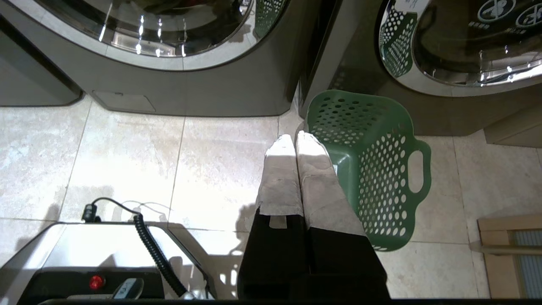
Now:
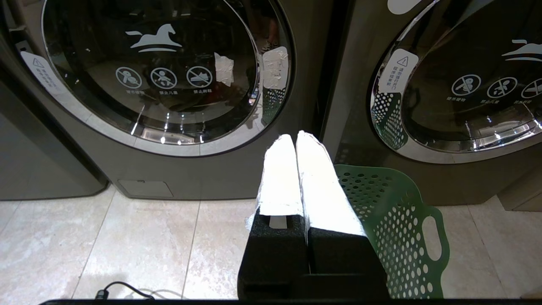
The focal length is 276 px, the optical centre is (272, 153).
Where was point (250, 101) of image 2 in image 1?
[241, 9]
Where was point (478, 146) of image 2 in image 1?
[485, 80]
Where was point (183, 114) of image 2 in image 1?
[160, 18]
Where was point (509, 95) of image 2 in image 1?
[539, 24]
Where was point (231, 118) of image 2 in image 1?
[218, 28]
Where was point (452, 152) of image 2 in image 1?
[453, 85]
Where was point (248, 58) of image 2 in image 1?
out of view
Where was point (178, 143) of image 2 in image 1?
[156, 54]
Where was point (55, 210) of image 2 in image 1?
[28, 119]
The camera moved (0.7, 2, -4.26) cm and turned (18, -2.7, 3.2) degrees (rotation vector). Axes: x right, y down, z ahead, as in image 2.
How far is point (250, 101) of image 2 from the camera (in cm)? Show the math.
Same point in image 1: (241, 9)
Lens distortion: small
With the camera's turn undone = (241, 9) rotated by (-18, 2.7, -3.2) degrees = (252, 108)
Parallax in y = 108 − 101 = 7 px, too small to triangulate
Estimated depth ≈ 63.7 cm
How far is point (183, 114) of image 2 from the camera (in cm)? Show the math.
Same point in image 1: (160, 18)
Lens distortion: small
With the camera's turn undone = (160, 18) rotated by (-18, 2.7, -3.2) degrees = (180, 120)
Parallax in y = 120 − 114 = 6 px, too small to triangulate
Estimated depth ≈ 66.9 cm
